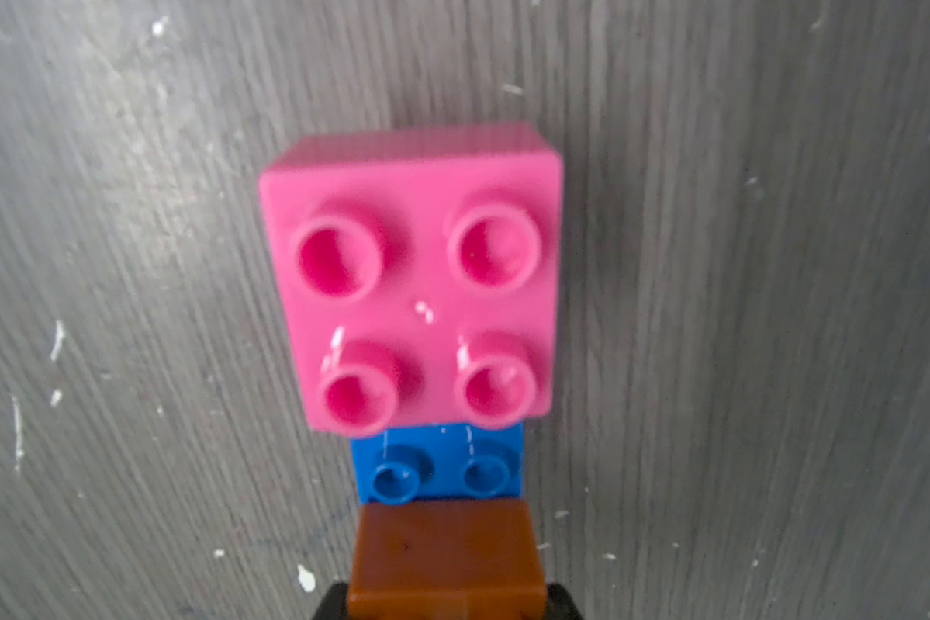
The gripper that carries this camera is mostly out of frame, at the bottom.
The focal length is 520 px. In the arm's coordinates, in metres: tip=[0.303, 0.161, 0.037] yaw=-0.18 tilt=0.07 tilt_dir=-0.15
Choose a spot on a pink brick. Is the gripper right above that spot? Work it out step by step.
Pink brick: at (413, 222)
Where the gripper would land: (470, 608)
Error right in the picture: about -0.008 m
Error up in the picture: about 0.071 m
Picture right, in the arm's axes = (cos(yaw), sin(yaw)) = (cos(-0.18), sin(-0.18)) = (0.984, -0.179)
Picture up, in the arm's axes = (-sin(yaw), cos(yaw)) = (0.179, 0.984)
Move = error right * picture right + error up * picture up = -0.008 * (0.984, -0.179) + 0.071 * (0.179, 0.984) = (0.005, 0.071) m
New position = tip + move = (0.303, 0.161) + (0.005, 0.071) = (0.308, 0.232) m
Distance to move = sqrt(0.005^2 + 0.071^2) = 0.071 m
Lined up (within 0.02 m)? 0.071 >= 0.02, so no
